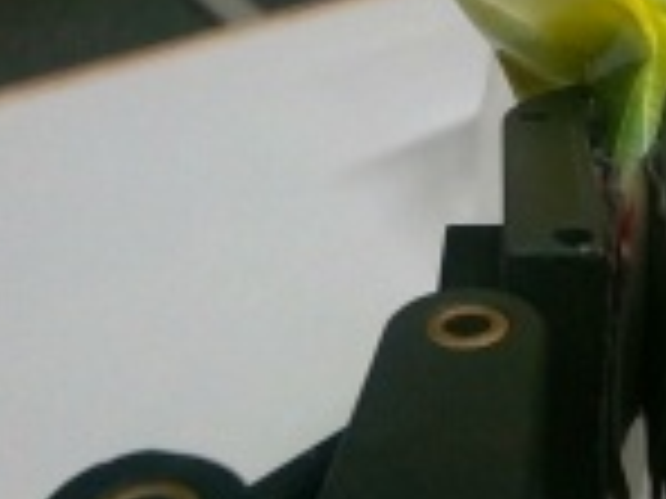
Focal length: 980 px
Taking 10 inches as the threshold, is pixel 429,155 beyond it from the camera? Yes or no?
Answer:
Yes
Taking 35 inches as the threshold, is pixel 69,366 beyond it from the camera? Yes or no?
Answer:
No
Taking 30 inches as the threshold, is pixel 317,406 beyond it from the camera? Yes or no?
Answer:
No
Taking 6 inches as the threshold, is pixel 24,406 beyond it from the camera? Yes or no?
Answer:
Yes
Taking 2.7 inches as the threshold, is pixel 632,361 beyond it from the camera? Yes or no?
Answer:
Yes
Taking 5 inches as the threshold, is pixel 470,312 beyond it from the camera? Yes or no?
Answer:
No
